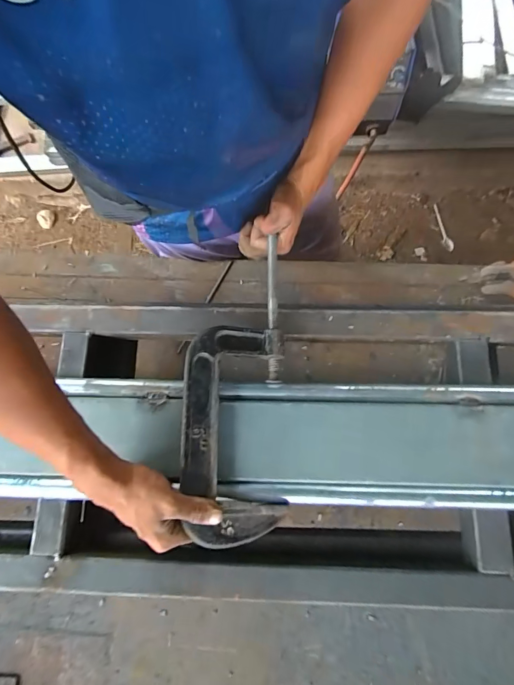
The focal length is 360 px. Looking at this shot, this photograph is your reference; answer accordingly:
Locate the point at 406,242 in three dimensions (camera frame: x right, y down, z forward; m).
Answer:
(0.591, -0.396, 1.421)

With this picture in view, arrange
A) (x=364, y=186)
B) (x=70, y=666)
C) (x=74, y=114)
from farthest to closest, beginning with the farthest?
(x=364, y=186) > (x=70, y=666) > (x=74, y=114)

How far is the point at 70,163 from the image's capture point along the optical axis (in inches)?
18.33

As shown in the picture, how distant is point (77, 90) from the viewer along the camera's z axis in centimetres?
20.6

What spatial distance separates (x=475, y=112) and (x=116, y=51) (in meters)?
1.263

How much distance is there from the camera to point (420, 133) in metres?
1.115

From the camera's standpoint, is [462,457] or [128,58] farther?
[462,457]

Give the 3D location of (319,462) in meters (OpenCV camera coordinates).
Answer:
(0.075, 0.144, 0.428)

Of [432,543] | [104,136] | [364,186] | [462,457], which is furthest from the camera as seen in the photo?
[364,186]

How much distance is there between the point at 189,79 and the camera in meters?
0.218

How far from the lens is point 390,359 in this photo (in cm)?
60.2

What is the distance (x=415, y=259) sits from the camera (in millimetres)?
1408

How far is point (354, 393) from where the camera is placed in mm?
429

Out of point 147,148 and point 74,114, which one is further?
point 147,148

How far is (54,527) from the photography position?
427 millimetres

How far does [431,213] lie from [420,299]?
103.4 cm

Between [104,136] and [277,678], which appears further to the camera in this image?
[277,678]

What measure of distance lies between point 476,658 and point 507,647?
49mm

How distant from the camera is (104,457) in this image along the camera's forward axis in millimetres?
345

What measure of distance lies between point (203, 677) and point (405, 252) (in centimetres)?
139.5

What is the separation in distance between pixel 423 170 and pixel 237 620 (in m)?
1.453

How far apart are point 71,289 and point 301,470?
1.659 feet

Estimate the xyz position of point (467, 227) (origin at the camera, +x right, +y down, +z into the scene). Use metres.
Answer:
(0.836, -0.455, 1.422)
